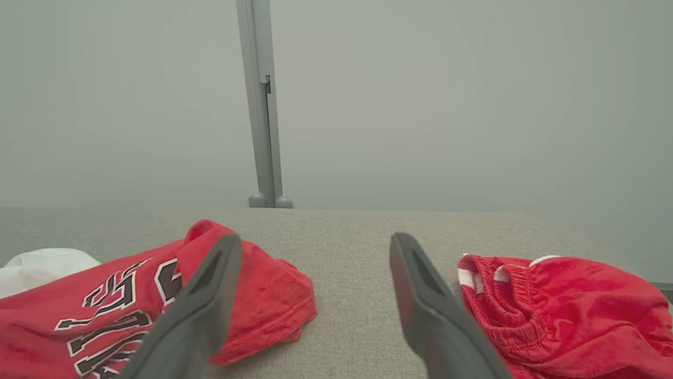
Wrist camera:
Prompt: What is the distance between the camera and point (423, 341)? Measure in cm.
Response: About 8.1 centimetres

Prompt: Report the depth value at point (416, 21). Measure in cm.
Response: About 67.0 centimetres

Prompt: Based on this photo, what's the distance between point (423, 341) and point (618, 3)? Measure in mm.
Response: About 795 millimetres

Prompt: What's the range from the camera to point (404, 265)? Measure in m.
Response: About 0.093 metres

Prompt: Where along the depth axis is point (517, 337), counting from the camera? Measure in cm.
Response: About 26.1 centimetres

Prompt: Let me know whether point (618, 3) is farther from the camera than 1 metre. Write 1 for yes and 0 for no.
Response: 0

